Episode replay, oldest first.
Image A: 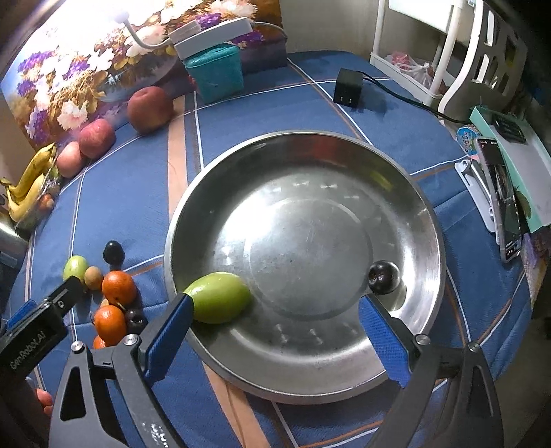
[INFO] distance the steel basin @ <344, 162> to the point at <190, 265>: 17.4 centimetres
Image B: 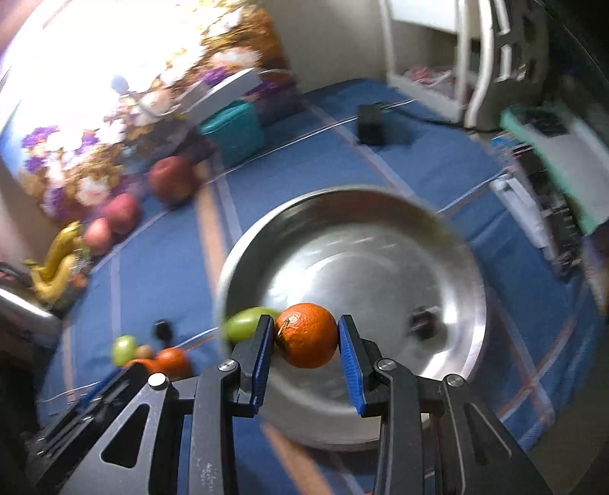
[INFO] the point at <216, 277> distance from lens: 25.0 centimetres
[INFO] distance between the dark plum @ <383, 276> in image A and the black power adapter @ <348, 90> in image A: 24.6 centimetres
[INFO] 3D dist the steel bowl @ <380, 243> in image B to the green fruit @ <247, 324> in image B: 14.6 centimetres
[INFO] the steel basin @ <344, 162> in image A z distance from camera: 19.4 centimetres
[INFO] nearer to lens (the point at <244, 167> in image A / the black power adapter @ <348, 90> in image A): the point at <244, 167> in image A
